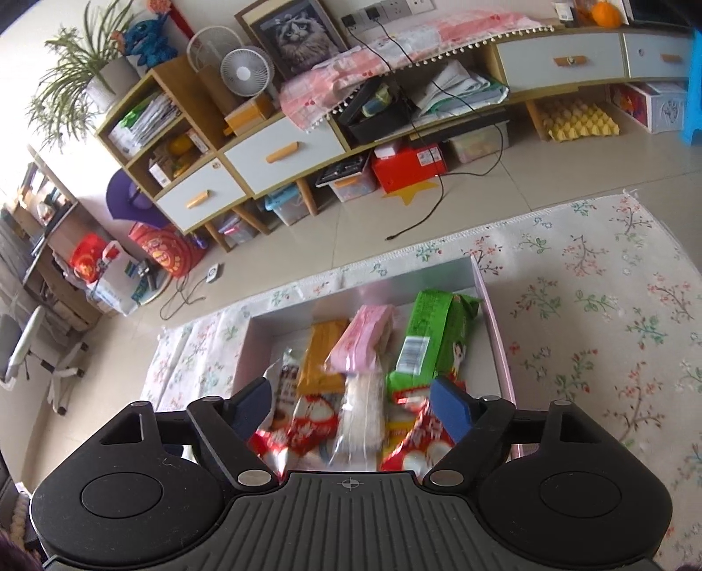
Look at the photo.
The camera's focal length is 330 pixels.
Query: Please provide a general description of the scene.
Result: The view looks down past a black gripper at an open box holding several packaged items, set on a cloth with a floral pattern. Beyond it is a tiled floor and a long, low cabinet with pale drawers and assorted household objects on and beneath it. A potted plant, an office chair and other belongings appear toward the left.
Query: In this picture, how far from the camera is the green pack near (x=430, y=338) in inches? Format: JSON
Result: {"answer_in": 9.6}
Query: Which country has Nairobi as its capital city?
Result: Kenya
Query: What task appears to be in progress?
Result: The gripper appears to be positioned for picking up or placing packaged items in an open box.
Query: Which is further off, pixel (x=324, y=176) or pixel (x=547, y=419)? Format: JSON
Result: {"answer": "pixel (x=324, y=176)"}
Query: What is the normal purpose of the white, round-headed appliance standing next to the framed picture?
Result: It is a fan, which is normally used to circulate air and cool people.
